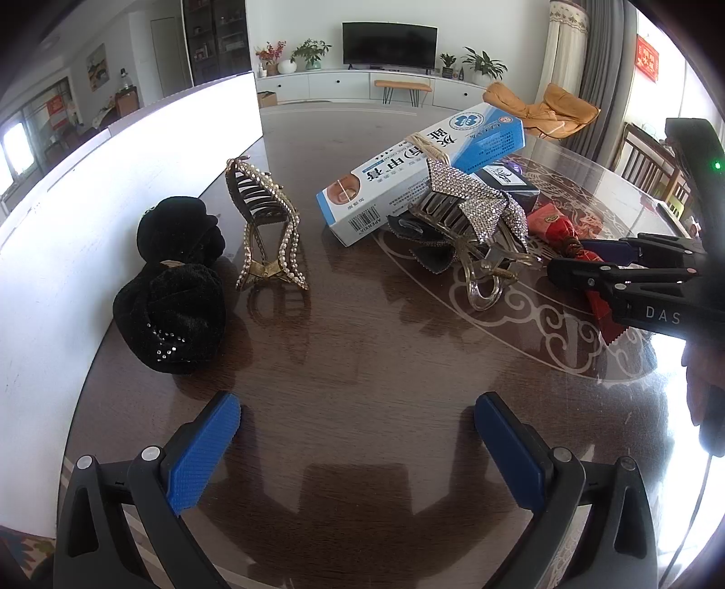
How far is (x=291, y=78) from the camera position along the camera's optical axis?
2.51 meters

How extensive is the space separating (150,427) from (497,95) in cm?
283.6

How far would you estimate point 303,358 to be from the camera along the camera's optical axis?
15.2cm

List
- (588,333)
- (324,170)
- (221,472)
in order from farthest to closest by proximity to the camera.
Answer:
(324,170) > (588,333) > (221,472)

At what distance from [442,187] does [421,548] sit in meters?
0.18

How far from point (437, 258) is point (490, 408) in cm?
9.5

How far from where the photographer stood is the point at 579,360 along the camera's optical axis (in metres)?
0.15

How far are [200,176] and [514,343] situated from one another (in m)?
0.34

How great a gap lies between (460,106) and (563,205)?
3262 millimetres

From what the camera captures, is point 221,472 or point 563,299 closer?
point 221,472

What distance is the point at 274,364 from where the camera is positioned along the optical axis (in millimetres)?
150

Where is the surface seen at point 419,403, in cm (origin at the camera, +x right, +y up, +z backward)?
(3.2, -4.7, -13.7)

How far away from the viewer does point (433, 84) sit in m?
2.35

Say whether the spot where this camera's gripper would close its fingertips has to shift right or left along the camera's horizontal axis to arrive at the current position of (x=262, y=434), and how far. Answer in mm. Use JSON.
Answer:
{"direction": "left", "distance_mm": 47}

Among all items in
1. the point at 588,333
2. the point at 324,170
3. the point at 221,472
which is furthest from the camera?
the point at 324,170

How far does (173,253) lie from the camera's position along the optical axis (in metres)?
0.15

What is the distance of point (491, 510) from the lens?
101 millimetres

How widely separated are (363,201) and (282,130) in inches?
13.84

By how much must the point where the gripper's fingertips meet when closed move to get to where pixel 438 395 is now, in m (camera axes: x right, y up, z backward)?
(0.043, -0.010, -0.009)

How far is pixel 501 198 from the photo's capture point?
137 millimetres

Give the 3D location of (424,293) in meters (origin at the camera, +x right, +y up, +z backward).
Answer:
(0.043, 0.010, -0.177)

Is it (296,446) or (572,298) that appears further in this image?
(572,298)

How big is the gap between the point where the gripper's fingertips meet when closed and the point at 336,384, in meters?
0.02

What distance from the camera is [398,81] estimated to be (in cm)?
239.1

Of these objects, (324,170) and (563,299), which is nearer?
(563,299)

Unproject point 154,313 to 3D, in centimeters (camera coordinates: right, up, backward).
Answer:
(-10.7, -0.2, -12.2)

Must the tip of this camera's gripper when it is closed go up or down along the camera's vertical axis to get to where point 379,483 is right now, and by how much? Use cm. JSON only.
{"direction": "down", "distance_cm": 4.5}
